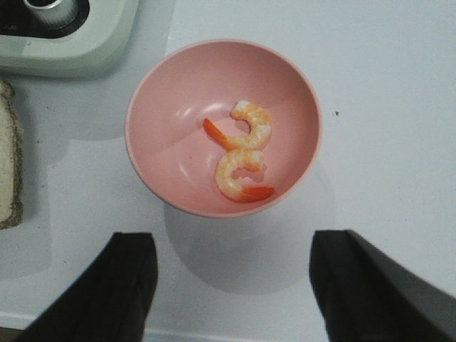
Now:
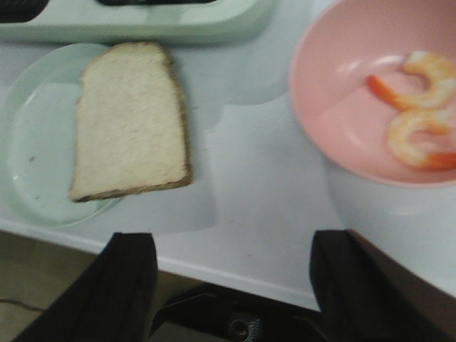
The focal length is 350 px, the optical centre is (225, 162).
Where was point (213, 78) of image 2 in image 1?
[60, 112]
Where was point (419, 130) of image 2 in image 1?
[240, 167]
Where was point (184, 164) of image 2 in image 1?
[12, 203]
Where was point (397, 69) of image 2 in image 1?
[228, 114]
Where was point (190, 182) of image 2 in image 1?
[18, 222]
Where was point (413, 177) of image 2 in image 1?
[232, 209]
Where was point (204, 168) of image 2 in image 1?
[42, 205]
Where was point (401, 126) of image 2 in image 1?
[227, 164]
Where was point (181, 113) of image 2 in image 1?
[16, 147]
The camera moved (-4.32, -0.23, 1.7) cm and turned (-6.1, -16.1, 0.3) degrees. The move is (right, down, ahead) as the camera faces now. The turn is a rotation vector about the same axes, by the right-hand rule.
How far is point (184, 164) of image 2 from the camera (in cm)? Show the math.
In image 1: (12, 203)
Lens distortion: small
Corrected for the turn = (12, 203) rotated by (6.1, 16.1, -0.3) degrees = (131, 164)
Shift in x = 131 − 184 = -53 px
Pixels from centre = 131 − 225 = -94 px
Depth = (focal length × move right − pixels from centre × move ahead) ÷ shift = (350 × (-4.32) − (-94) × 1.7) ÷ (-53) = (-1512 − (-159.8)) ÷ (-53) = -1352.2 ÷ (-53) = 25.5 cm
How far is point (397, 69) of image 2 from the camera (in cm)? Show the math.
In image 1: (228, 114)
Lens distortion: small
Corrected for the turn = (228, 114) rotated by (6.1, 16.1, -0.3) degrees = (330, 72)
Shift in x = 330 − 397 = -67 px
Pixels from centre = 330 − 225 = 105 px
Depth = (focal length × move right − pixels from centre × move ahead) ÷ shift = (350 × (-4.32) − 105 × 1.7) ÷ (-67) = (-1512 − 178.5) ÷ (-67) = -1690.5 ÷ (-67) = 25.2 cm
